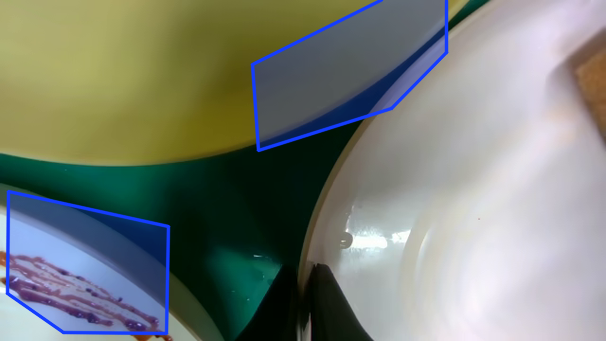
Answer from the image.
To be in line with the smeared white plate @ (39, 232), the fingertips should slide 7.1 cm to the left.
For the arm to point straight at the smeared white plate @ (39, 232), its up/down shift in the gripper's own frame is 2.1 cm up.
